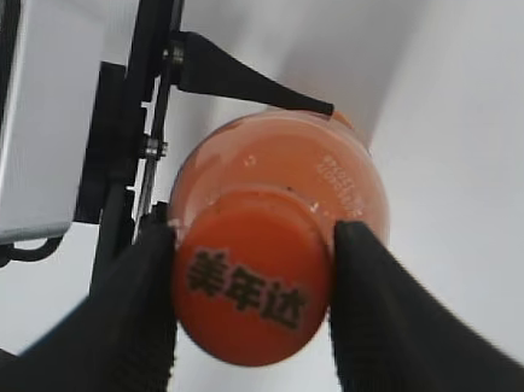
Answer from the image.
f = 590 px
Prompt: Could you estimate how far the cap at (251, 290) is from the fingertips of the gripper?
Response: Looks like 0.7 in.

